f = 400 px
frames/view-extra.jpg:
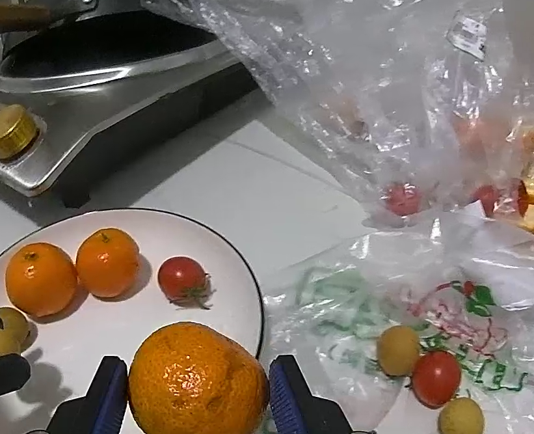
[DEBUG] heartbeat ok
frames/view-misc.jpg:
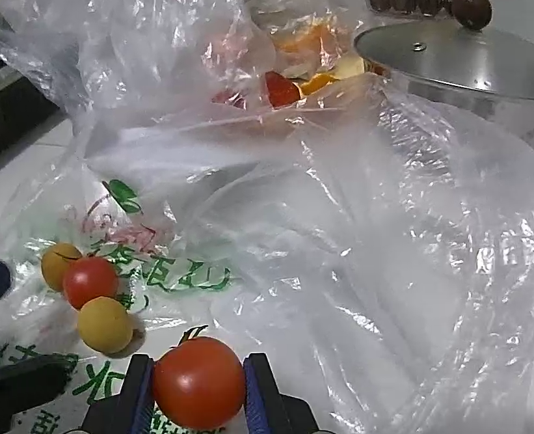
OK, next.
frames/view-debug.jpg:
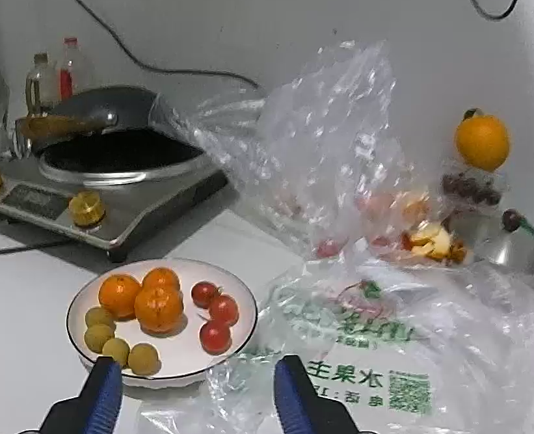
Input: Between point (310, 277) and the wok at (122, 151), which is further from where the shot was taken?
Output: wok at (122, 151)
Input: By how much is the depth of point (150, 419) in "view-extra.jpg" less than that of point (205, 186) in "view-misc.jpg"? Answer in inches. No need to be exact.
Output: 3
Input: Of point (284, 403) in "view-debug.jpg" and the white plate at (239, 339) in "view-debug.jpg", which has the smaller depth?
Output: point (284, 403) in "view-debug.jpg"
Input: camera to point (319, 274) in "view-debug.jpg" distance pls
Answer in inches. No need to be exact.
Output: 16
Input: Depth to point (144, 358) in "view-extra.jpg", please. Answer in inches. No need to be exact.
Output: 4
